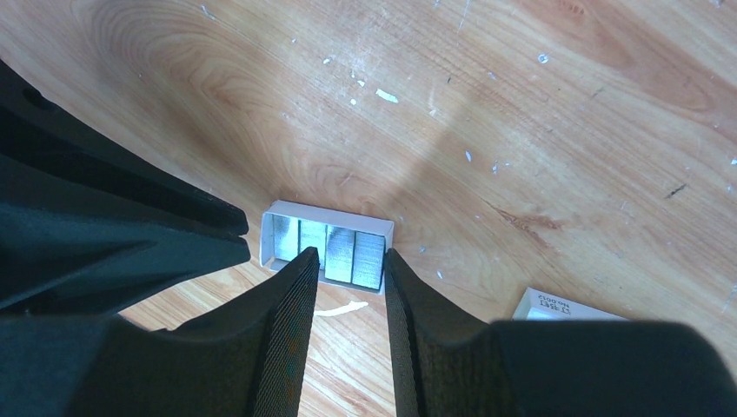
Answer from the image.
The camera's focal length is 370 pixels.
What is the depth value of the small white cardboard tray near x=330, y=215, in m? about 0.162 m
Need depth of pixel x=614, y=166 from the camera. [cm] about 12.9 cm
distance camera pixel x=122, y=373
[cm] about 3.6 cm
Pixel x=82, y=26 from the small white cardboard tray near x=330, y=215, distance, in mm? about 139 mm
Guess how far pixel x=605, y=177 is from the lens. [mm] about 131 mm
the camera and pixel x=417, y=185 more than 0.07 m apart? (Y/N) Y
